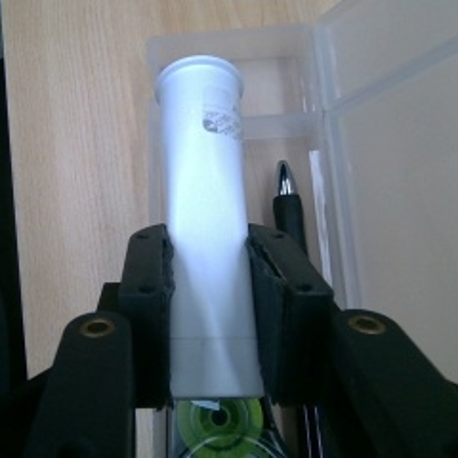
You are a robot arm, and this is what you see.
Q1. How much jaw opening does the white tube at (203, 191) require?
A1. The real-world width of the white tube at (203, 191) is close to 19 millimetres.

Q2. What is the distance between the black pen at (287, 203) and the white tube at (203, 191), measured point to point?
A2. The straight-line distance between the black pen at (287, 203) and the white tube at (203, 191) is 78 millimetres.

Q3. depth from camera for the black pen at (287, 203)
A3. The camera depth at the black pen at (287, 203) is 170 millimetres.

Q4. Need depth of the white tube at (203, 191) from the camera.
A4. From the lens, the white tube at (203, 191) is about 102 millimetres away.

